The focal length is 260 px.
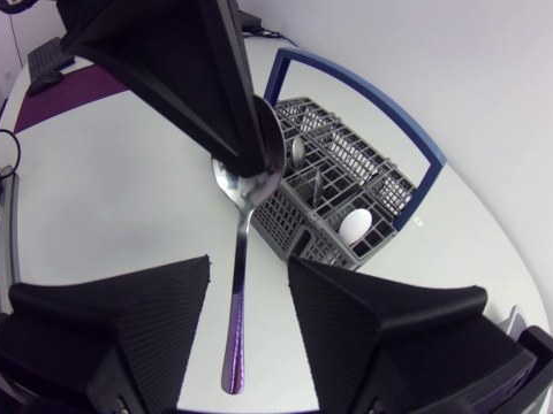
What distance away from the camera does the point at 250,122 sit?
8.5 cm

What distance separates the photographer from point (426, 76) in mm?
522

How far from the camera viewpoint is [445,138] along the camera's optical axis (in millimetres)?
558

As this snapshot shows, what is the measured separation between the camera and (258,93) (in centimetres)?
55.7

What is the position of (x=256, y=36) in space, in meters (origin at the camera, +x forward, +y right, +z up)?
(0.802, -0.060, 0.619)

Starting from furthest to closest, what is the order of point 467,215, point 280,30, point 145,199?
1. point 280,30
2. point 467,215
3. point 145,199

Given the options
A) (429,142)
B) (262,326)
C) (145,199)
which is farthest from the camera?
(145,199)

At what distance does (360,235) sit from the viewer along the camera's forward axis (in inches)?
8.62

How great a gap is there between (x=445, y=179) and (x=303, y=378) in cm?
52.1

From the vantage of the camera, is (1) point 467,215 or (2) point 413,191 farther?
(1) point 467,215

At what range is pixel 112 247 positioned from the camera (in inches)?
11.41

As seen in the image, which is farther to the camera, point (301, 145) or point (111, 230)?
point (111, 230)

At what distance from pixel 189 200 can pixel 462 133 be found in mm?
631

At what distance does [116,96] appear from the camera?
47.4 centimetres

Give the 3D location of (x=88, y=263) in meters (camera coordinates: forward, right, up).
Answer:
(0.267, -0.239, -0.078)

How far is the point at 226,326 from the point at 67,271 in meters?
0.218

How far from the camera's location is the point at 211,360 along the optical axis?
244mm

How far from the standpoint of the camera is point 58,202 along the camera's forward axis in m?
0.300

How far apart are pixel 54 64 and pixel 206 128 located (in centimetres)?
86.4

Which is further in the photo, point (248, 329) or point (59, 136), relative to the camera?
point (59, 136)

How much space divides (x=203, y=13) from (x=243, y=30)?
0.976m

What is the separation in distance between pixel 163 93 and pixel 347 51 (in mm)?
786

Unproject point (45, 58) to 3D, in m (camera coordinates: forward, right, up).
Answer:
(0.518, -0.783, 0.510)
